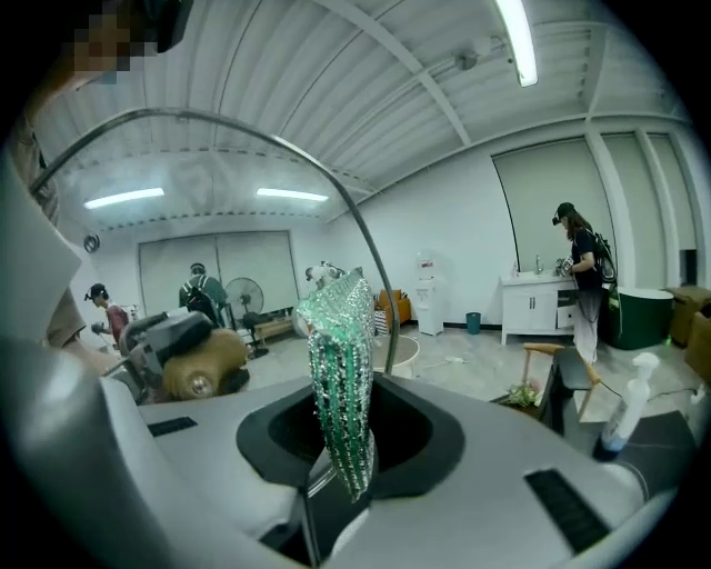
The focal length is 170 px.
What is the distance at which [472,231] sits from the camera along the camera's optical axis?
6.900 feet

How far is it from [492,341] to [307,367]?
2.565m

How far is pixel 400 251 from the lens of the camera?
308.4 centimetres

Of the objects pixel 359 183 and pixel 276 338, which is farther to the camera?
pixel 276 338

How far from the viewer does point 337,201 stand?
3709mm

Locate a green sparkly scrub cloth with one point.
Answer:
(342, 366)

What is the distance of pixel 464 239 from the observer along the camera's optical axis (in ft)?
7.255

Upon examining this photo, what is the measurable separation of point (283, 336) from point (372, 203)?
3.604 m

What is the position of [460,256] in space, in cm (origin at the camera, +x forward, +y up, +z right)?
(230.6, 53.4, 160.9)

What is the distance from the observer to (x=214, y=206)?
2.451m

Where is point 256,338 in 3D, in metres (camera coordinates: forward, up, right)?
(2.960, -0.937, -1.964)

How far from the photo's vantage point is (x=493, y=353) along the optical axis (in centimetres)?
154.1

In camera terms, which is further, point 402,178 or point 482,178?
point 402,178

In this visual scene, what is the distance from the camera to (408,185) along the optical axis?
268.4 cm

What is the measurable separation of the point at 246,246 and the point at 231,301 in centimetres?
154.8

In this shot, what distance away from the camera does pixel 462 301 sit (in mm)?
2376

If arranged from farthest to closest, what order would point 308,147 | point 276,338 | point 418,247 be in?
point 276,338, point 418,247, point 308,147

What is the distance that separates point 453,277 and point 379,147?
7.456 feet

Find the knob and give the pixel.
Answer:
[200,388]
